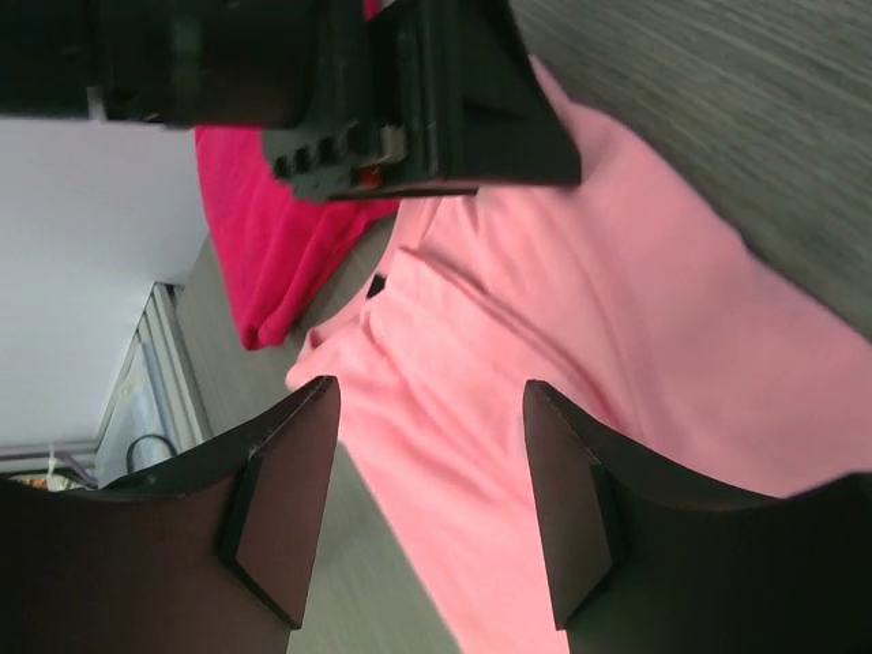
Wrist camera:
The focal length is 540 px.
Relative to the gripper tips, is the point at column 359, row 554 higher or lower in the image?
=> lower
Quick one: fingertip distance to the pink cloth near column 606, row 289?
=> about 3.7 inches
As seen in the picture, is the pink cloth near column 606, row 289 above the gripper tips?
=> yes
